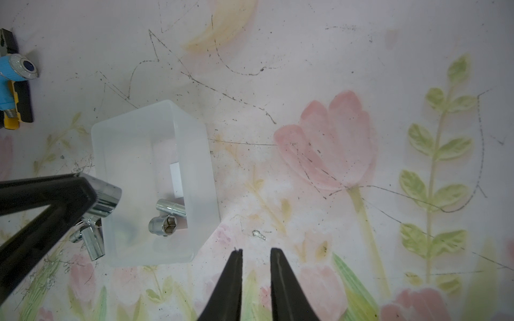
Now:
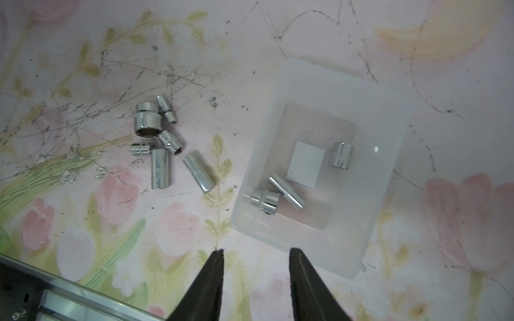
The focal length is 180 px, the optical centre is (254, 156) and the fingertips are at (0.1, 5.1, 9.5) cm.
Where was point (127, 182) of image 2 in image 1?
[84, 264]
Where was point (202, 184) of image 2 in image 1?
[119, 238]
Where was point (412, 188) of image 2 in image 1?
[266, 148]
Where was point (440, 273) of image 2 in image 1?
[324, 206]
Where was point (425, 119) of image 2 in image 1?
[248, 87]
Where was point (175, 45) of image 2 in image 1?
[72, 147]
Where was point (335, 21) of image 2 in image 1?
[156, 60]
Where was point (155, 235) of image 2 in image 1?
[115, 295]
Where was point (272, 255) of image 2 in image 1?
[195, 265]
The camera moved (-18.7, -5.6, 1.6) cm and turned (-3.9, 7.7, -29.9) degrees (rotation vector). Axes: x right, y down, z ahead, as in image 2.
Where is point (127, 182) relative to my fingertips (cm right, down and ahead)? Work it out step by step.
Match in image 1: (84, 264)
Lens distortion: small
Without the rotation = (84, 264) rotated by (3.9, -7.7, 29.9) degrees = (1, 147)
Shift in x = 1 - 127 = -126 px
Pixels from centre = 1 - 254 = -253 px
Depth = (focal length * move right - pixels from centre * move ahead) / shift = (180 * (-18.7) - (-253) * 1.6) / (-126) = (-3366 - (-404.8)) / (-126) = -2961.2 / (-126) = 23.5 cm
Right of the camera: about -16.6 cm
Down from the camera: about 3.1 cm
From the fingertips = (right, down, depth) - fingertips = (-16.6, 3.1, 23.5) - (0.1, 5.1, 9.5) = (-16.7, -2.0, 14.0) cm
If I closed now, would that point be between the fingertips? no
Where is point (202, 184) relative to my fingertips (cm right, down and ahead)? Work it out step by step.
Match in image 1: (119, 238)
Lens distortion: small
Without the rotation = (119, 238) rotated by (3.9, -7.7, 29.9) degrees = (56, 141)
Shift in x = 56 - 202 = -146 px
Pixels from centre = 56 - 254 = -198 px
Depth = (focal length * move right - pixels from centre * move ahead) / shift = (180 * (-18.7) - (-198) * 1.6) / (-146) = (-3366 - (-316.8)) / (-146) = -3049.2 / (-146) = 20.9 cm
Right of the camera: about -6.0 cm
Down from the camera: about 3.0 cm
From the fingertips = (right, down, depth) - fingertips = (-6.0, 3.0, 20.9) - (0.1, 5.1, 9.5) = (-6.1, -2.1, 11.4) cm
If I closed now, would that point be between the fingertips? no
